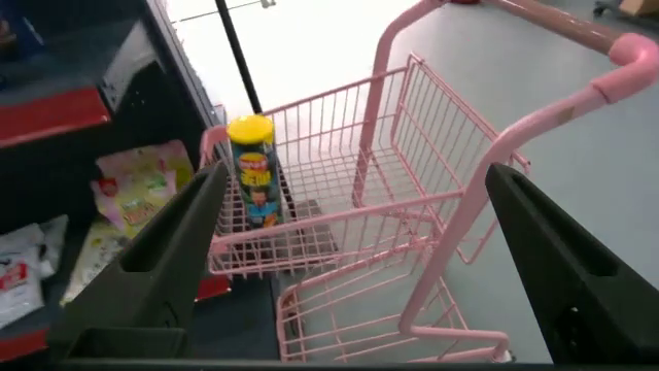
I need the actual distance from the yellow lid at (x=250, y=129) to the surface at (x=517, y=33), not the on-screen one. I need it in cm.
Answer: 267.5
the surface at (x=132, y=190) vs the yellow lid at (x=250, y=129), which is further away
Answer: surface at (x=132, y=190)
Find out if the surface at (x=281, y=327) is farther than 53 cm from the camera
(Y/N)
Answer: Y
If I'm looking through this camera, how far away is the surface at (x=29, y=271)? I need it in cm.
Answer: 70.7
